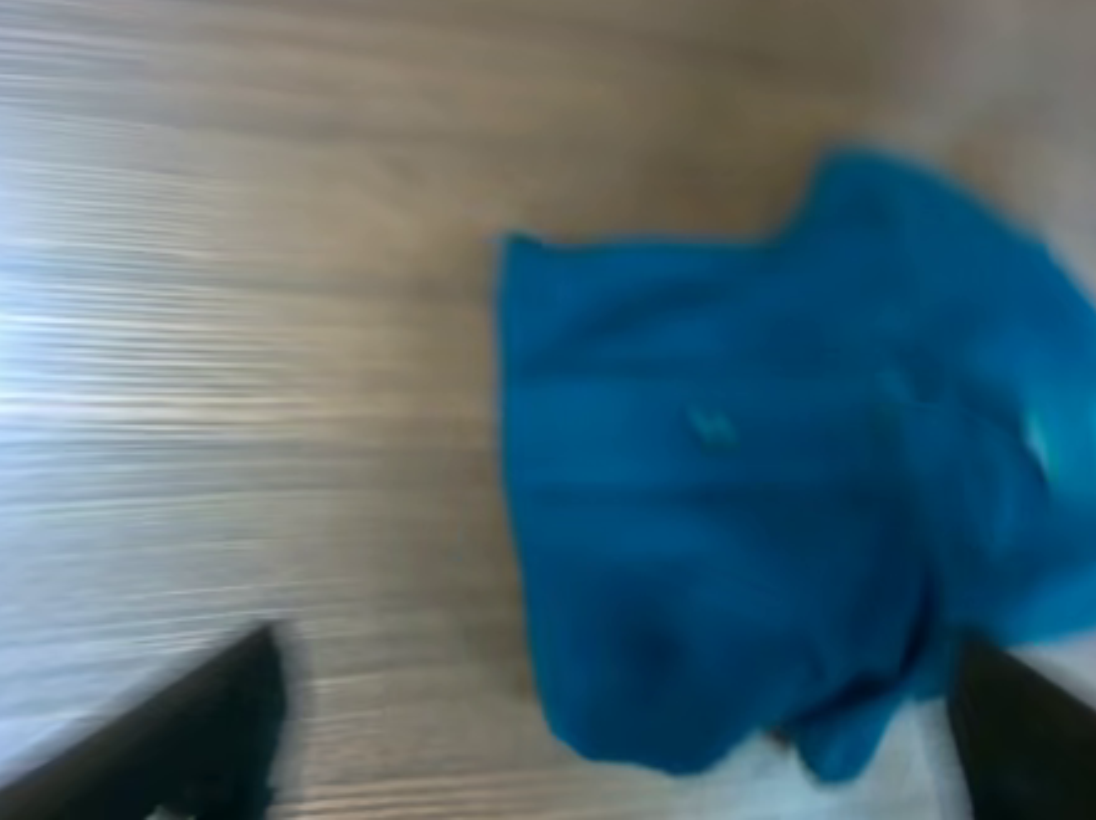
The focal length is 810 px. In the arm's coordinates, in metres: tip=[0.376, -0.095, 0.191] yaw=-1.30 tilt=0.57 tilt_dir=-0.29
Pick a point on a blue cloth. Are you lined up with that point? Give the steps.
Blue cloth: pixel (823, 408)
Spot straight below the gripper: (430, 477)
Gap right in the image ~ 0.153 m
Gap up in the image ~ 0.026 m
Image right, in the arm's axes = (cos(yaw), sin(yaw)) = (cos(-1.30), sin(-1.30)) = (0.267, -0.964)
Image up, in the arm's axes = (-sin(yaw), cos(yaw)) = (0.964, 0.267)
Move = gap right * image right + gap up * image up = 0.153 * (0.267, -0.964) + 0.026 * (0.964, 0.267) = (0.066, -0.141) m
New position = tip + move = (0.376, -0.095) + (0.066, -0.141) = (0.442, -0.236) m
Length of the move = sqrt(0.066**2 + (-0.141)**2) = 0.156 m
Lined up (within 0.02 m)? 0.156 >= 0.02, so no
